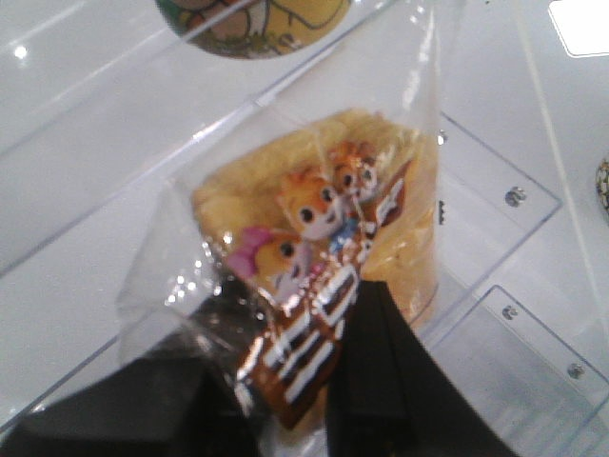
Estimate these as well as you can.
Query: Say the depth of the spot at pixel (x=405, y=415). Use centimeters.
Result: Around 7.0 centimeters.
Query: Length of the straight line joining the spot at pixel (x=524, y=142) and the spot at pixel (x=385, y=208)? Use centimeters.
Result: Around 28.5 centimeters.
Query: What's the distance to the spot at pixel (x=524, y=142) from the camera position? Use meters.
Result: Around 0.357 meters.
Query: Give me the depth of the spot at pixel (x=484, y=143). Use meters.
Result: Around 0.359 meters.
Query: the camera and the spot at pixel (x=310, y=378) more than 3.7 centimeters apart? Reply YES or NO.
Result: YES.
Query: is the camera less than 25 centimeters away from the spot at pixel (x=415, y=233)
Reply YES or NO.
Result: YES.
